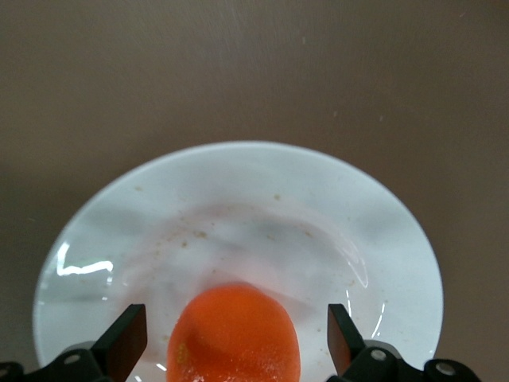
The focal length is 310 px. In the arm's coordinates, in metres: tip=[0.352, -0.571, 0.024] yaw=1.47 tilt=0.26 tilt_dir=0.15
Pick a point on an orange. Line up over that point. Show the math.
Orange: at (234, 334)
Spot straight below the gripper: (237, 310)
Gap right in the image ≈ -0.001 m
Gap up in the image ≈ 0.003 m
Image right, in the arm's axes = (cos(yaw), sin(yaw)) = (cos(1.47), sin(1.47)) = (0.101, 0.995)
Image up, in the arm's axes = (-sin(yaw), cos(yaw)) = (-0.995, 0.101)
Move = gap right × image right + gap up × image up = -0.001 × (0.101, 0.995) + 0.003 × (-0.995, 0.101) = (-0.003, -0.001) m
Target = tip + move = (0.352, -0.571) + (-0.003, -0.001) = (0.349, -0.572) m
Distance to move = √((-0.003)² + (-0.001)²) = 0.003 m
Already lined up (within 0.02 m)? 0.003 < 0.02, so yes
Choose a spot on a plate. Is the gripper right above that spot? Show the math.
Plate: at (285, 219)
Spot straight below the gripper: (237, 310)
Gap right in the image ≈ 0.029 m
Gap up in the image ≈ 0.042 m
Image right, in the arm's axes = (cos(yaw), sin(yaw)) = (cos(1.47), sin(1.47)) = (0.101, 0.995)
Image up, in the arm's axes = (-sin(yaw), cos(yaw)) = (-0.995, 0.101)
Move = gap right × image right + gap up × image up = 0.029 × (0.101, 0.995) + 0.042 × (-0.995, 0.101) = (-0.039, 0.033) m
Target = tip + move = (0.352, -0.571) + (-0.039, 0.033) = (0.313, -0.538) m
Distance to move = √((-0.039)² + 0.033²) = 0.051 m
Lined up (within 0.02 m)? 0.051 ≥ 0.02, so no
